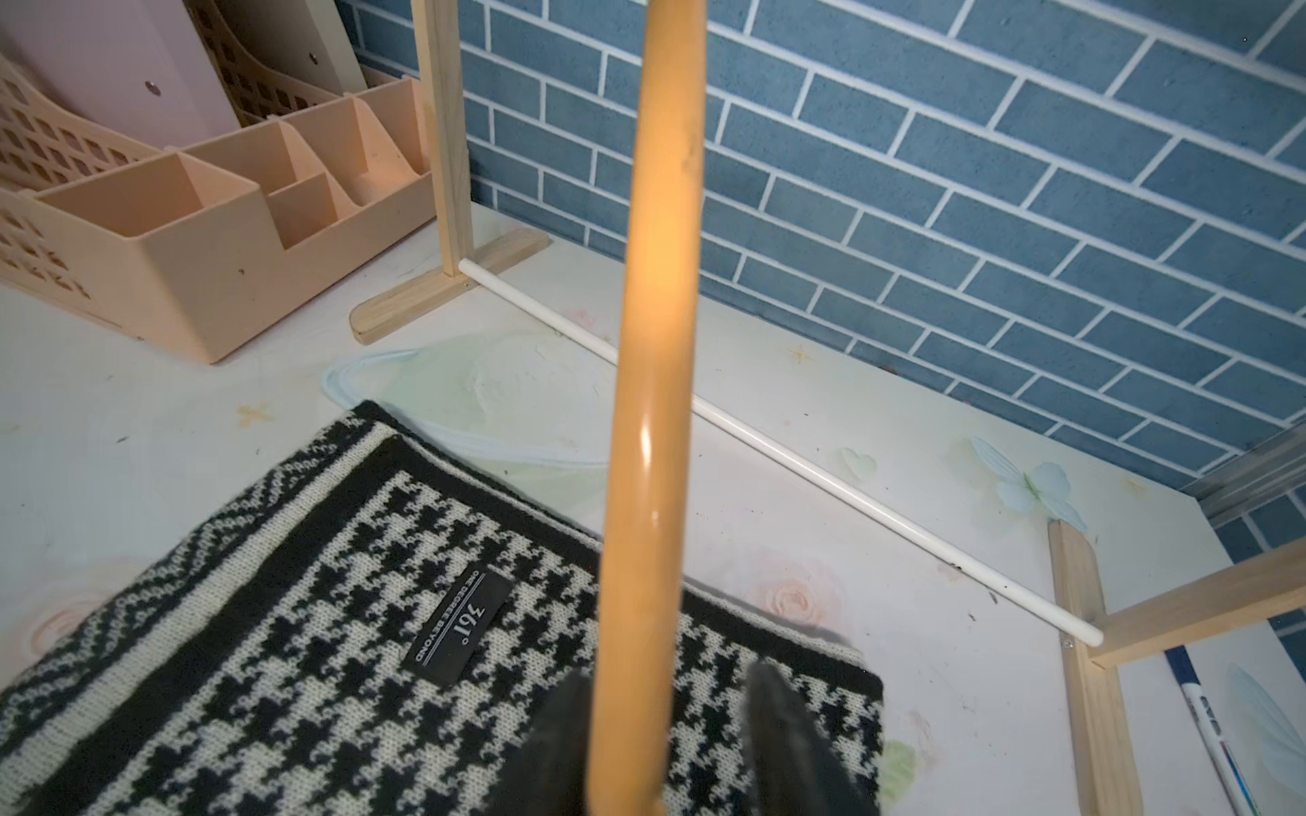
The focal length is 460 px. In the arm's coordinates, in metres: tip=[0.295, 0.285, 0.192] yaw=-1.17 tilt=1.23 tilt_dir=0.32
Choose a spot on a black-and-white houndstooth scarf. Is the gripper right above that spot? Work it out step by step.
Black-and-white houndstooth scarf: pixel (228, 692)
Going straight down, the gripper lands at: (585, 802)
Error right in the picture ≈ -0.164 m
Error up in the picture ≈ 0.029 m
Picture right, in the arm's axes = (cos(yaw), sin(yaw)) = (cos(-1.17), sin(-1.17)) = (0.390, -0.921)
Picture up, in the arm's axes = (-sin(yaw), cos(yaw)) = (0.921, 0.390)
Move = error right × picture right + error up × picture up = -0.164 × (0.390, -0.921) + 0.029 × (0.921, 0.390) = (-0.037, 0.162) m
New position = tip + move = (0.295, 0.285) + (-0.037, 0.162) = (0.258, 0.447) m
Length of the move = √((-0.037)² + 0.162²) = 0.166 m
Lined up (within 0.02 m)? 0.166 ≥ 0.02, so no
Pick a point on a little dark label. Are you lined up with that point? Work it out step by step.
Little dark label: pixel (446, 641)
Going straight down, the gripper lands at: (585, 802)
Error right in the picture ≈ -0.079 m
Error up in the picture ≈ 0.055 m
Picture right, in the arm's axes = (cos(yaw), sin(yaw)) = (cos(-1.17), sin(-1.17)) = (0.390, -0.921)
Picture up, in the arm's axes = (-sin(yaw), cos(yaw)) = (0.921, 0.390)
Move = error right × picture right + error up × picture up = -0.079 × (0.390, -0.921) + 0.055 × (0.921, 0.390) = (0.020, 0.094) m
New position = tip + move = (0.295, 0.285) + (0.020, 0.094) = (0.315, 0.379) m
Length of the move = √(0.020² + 0.094²) = 0.096 m
Lined up (within 0.02 m)? 0.096 ≥ 0.02, so no
